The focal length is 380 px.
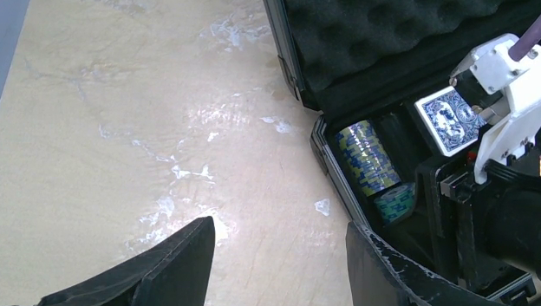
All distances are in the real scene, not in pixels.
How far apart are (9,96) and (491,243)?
17.92 inches

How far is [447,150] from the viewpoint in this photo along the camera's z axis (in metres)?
0.360

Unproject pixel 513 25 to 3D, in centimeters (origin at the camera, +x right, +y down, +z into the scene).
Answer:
(24.5, -12.8, 36.0)

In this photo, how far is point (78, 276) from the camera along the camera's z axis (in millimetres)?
358

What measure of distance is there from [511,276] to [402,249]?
0.103 metres

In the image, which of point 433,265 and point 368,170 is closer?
point 433,265

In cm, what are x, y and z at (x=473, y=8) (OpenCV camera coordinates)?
(20.2, -14.4, 35.8)

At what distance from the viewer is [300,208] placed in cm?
37.4

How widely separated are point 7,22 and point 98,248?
0.264 m

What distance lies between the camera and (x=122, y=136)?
39.1 centimetres

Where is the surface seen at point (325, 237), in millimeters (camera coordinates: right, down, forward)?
(55, 84, 367)

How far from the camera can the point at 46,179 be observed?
381mm

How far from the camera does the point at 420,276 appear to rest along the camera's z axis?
0.084 meters

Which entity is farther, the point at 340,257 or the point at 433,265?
the point at 340,257

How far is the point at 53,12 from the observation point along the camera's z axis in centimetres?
42.5

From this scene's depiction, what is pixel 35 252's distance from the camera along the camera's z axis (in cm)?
36.4

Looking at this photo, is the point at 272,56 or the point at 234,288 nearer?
the point at 234,288

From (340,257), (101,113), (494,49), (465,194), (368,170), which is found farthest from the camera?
(101,113)

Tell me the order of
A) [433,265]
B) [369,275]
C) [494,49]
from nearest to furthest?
[369,275], [494,49], [433,265]

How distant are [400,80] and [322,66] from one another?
3.08 inches

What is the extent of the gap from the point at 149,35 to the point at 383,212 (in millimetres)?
308

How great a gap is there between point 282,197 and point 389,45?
0.587ft

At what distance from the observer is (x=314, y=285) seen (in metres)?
0.355
